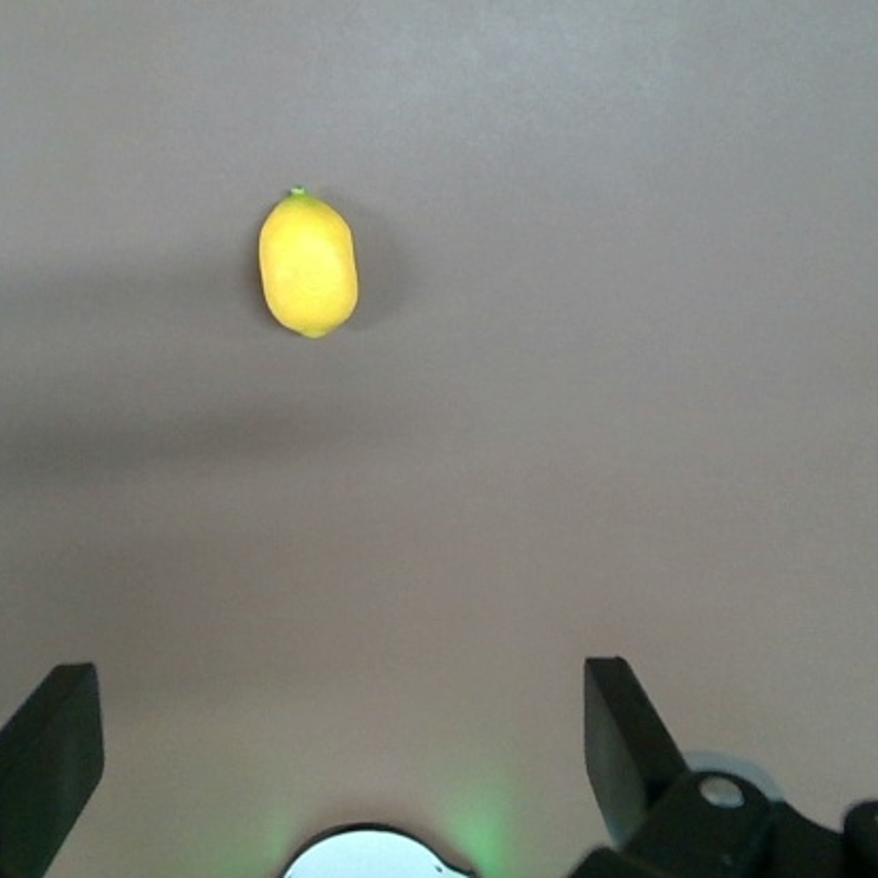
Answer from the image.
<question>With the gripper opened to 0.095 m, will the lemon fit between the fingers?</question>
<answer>yes</answer>
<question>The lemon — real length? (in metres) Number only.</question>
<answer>0.094</answer>
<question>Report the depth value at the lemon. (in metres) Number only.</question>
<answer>0.490</answer>
